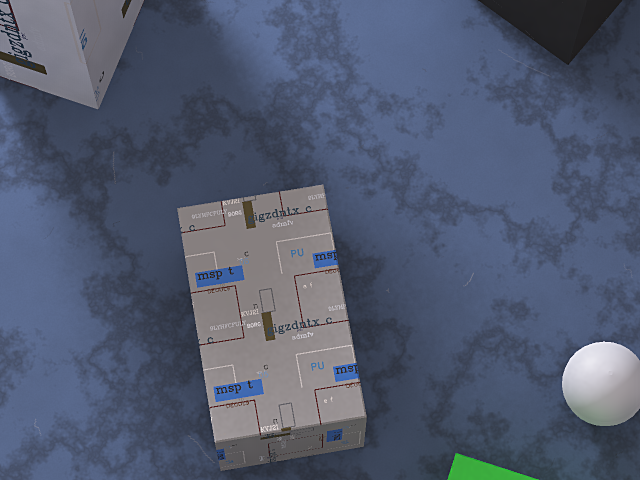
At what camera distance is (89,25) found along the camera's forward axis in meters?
1.013

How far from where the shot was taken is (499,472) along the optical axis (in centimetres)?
99.6

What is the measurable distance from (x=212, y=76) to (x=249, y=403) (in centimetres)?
21.1

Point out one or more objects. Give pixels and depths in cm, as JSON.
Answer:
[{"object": "box", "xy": [272, 327], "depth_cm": 98.4}]

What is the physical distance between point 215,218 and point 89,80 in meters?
0.112

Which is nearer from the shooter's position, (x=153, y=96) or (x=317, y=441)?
(x=317, y=441)

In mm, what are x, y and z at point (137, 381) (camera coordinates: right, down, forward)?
(-95, 73, 1042)

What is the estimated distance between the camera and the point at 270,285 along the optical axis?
991mm

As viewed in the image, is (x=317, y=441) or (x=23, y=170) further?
(x=23, y=170)

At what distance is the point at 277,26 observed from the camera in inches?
43.58

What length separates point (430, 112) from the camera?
1091 mm

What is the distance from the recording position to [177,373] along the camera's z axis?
1.043 m

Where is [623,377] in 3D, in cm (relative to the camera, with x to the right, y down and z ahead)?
(15.1, 6.8, 100.0)

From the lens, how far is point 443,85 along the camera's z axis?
3.595ft

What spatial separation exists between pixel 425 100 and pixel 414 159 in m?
0.035

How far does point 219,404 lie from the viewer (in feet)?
3.187

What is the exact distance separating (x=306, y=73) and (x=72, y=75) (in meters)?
0.130
